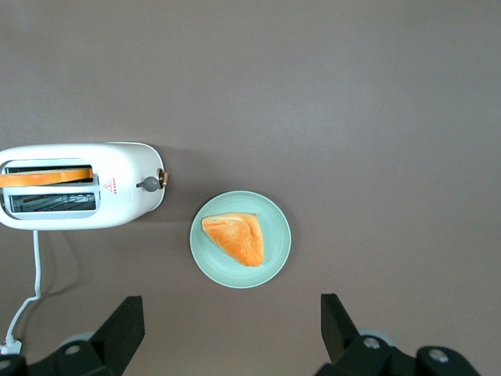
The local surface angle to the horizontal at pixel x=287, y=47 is 0°.
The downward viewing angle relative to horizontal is 83°.
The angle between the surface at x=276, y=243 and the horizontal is 11°.
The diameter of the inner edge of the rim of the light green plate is 184mm.
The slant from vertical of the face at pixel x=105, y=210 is 87°.
